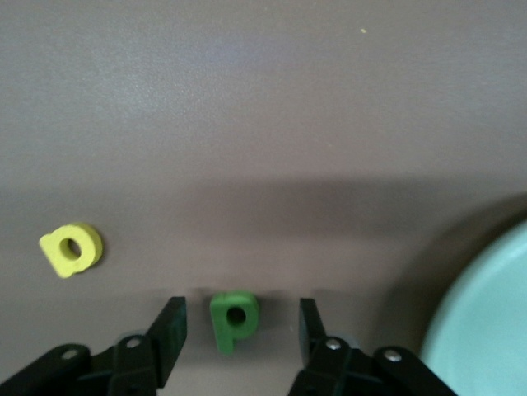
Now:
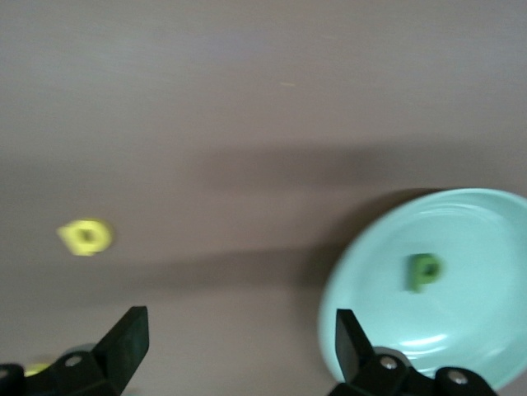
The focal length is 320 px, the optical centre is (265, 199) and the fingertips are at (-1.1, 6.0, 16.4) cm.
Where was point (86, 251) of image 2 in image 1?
[74, 269]
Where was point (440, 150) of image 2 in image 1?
out of view
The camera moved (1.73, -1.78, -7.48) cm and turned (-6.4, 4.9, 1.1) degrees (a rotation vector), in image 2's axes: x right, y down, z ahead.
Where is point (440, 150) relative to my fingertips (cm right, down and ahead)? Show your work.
Same point in image 1: out of view, so can't triangulate
Estimated depth ≈ 23.5 cm
Right of the camera = (x - centre x) × depth / focal length = (440 - 265) × 23.5 / 320 = 12.9 cm
Down from the camera = (y - centre y) × depth / focal length = (150 - 199) × 23.5 / 320 = -3.6 cm
Offset = (right, down, depth) - fingertips = (12.9, -3.6, 23.5) - (-1.1, 6.0, 16.4) = (14.0, -9.6, 7.1) cm
Would the fingertips close on that exact spot? no
